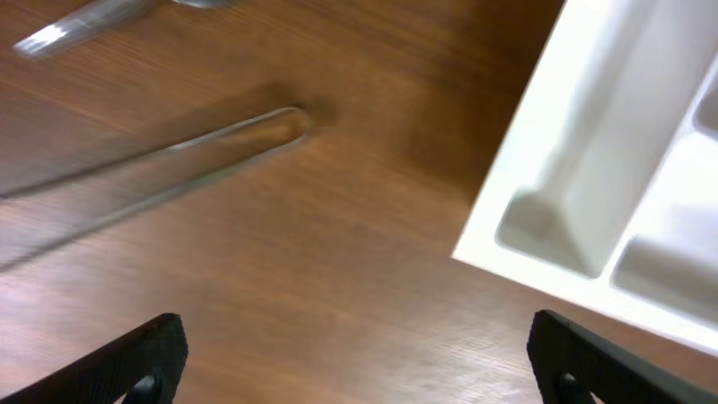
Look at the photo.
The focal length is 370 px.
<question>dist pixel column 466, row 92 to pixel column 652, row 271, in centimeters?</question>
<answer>19.3</answer>
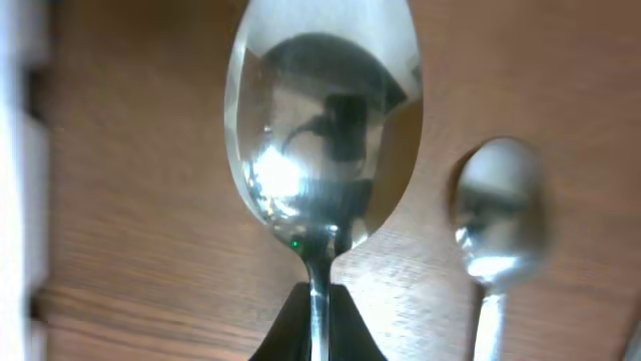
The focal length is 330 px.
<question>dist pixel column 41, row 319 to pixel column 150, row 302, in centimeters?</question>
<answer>5.8</answer>
